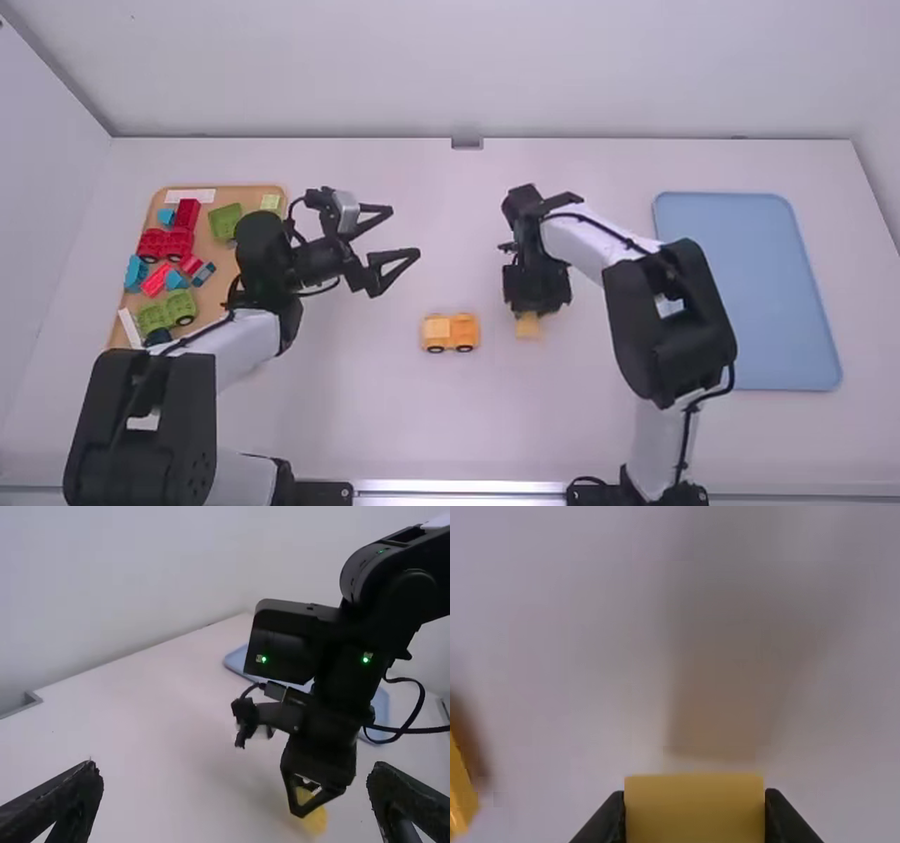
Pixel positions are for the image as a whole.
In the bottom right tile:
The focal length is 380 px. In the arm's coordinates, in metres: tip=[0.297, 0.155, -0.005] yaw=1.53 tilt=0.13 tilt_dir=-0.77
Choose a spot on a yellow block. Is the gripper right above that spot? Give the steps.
Yellow block: pixel (694, 818)
Going straight down, the gripper lands at: (698, 811)
Error right in the image ≈ 0.000 m
Error up in the image ≈ 0.007 m
Image right, in the arm's axes = (cos(yaw), sin(yaw)) = (cos(1.53), sin(1.53)) = (0.041, 0.999)
Image up, in the arm's axes = (-sin(yaw), cos(yaw)) = (-0.999, 0.041)
Move = error right × image right + error up × image up = 0.000 × (0.041, 0.999) + 0.007 × (-0.999, 0.041) = (-0.007, 0.000) m
Goal = tip + move = (0.297, 0.155) + (-0.007, 0.000) = (0.290, 0.155) m
Distance to move = √((-0.007)² + 0.000²) = 0.007 m
Lined up (within 0.02 m)? 0.007 < 0.02, so yes
